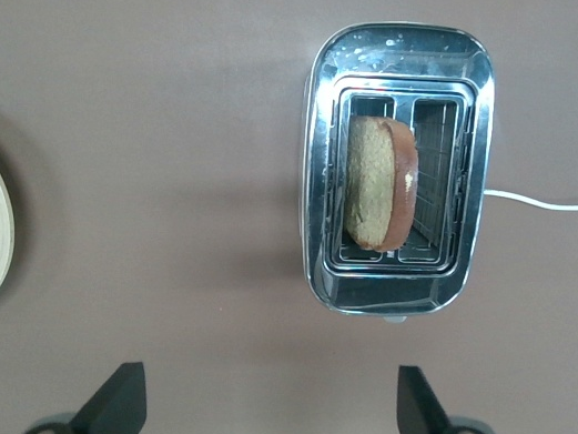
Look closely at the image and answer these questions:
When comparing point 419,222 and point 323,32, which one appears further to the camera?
point 323,32

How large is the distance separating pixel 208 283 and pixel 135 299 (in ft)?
0.326

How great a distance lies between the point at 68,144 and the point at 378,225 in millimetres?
406

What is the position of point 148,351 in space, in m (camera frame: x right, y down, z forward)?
(-0.194, 0.185, 0.595)

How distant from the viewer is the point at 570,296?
1.894 ft

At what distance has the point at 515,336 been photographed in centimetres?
59.1

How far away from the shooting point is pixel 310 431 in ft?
2.053

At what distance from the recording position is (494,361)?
0.600 metres

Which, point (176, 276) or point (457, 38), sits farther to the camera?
point (176, 276)

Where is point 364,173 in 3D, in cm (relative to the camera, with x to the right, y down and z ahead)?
(6.3, -3.6, 35.8)

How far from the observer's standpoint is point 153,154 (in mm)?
535

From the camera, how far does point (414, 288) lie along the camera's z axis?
0.380 meters

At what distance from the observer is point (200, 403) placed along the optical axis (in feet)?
2.014

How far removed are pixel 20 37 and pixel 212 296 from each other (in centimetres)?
38.4

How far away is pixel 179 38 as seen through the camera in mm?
504

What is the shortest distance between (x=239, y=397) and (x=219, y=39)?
1.569 ft

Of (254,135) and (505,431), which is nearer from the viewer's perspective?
(254,135)

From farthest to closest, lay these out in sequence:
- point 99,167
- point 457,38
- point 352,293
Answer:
point 99,167 → point 352,293 → point 457,38

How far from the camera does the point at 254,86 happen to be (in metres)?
0.516

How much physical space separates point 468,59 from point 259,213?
30.7cm

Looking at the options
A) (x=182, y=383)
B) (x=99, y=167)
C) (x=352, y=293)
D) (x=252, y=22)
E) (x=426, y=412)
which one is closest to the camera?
(x=426, y=412)

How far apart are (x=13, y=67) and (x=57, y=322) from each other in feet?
1.071

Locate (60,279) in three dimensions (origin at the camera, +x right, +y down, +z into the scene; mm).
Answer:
(-300, 82, 571)
